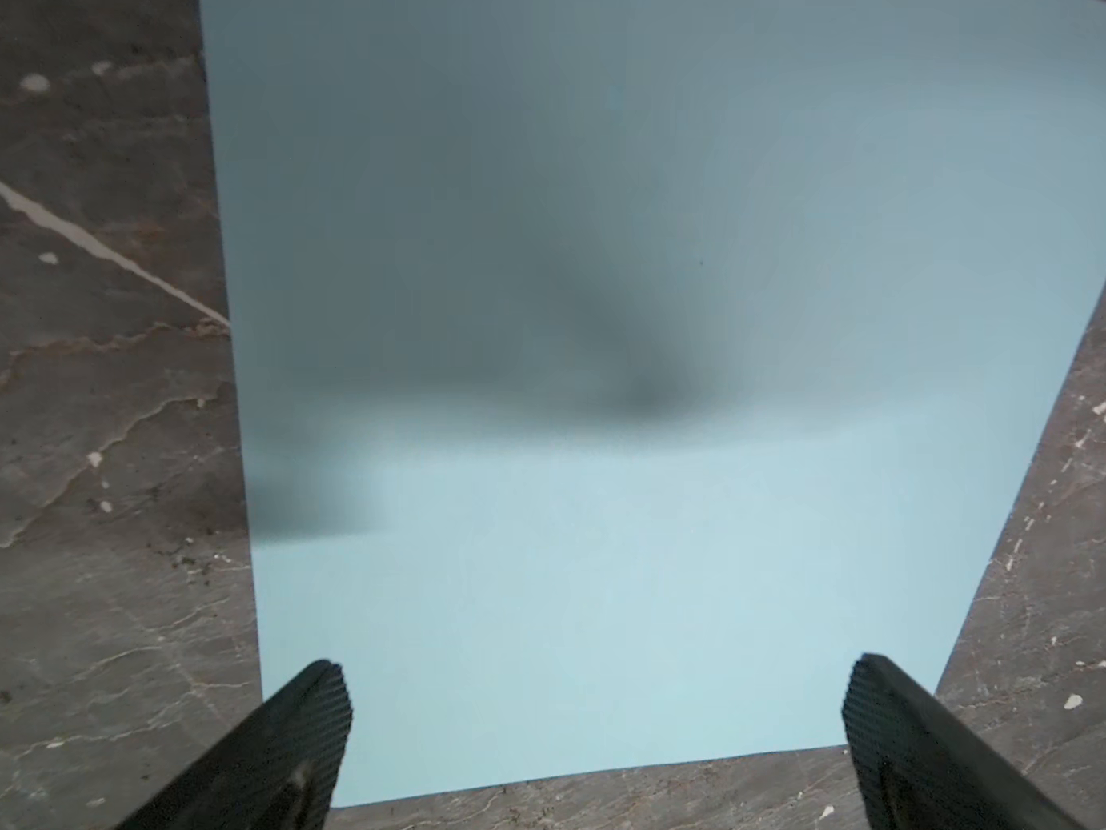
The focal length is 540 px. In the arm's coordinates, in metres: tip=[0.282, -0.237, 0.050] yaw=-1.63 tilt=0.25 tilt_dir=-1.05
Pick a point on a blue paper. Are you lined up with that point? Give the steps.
Blue paper: at (677, 216)
Where the gripper would land: (560, 559)
Offset right in the picture ≈ 0.025 m
Offset up in the picture ≈ 0.074 m
Picture right, in the arm's axes = (cos(yaw), sin(yaw)) = (cos(-1.63), sin(-1.63)) = (-0.059, -0.998)
Picture up, in the arm's axes = (-sin(yaw), cos(yaw)) = (0.998, -0.059)
Move = offset right × picture right + offset up × picture up = 0.025 × (-0.059, -0.998) + 0.074 × (0.998, -0.059) = (0.072, -0.029) m
Goal = tip + move = (0.282, -0.237) + (0.072, -0.029) = (0.354, -0.266) m
Length of the move = √(0.072² + (-0.029)²) = 0.078 m
Lined up (within 0.02 m)? 0.078 ≥ 0.02, so no
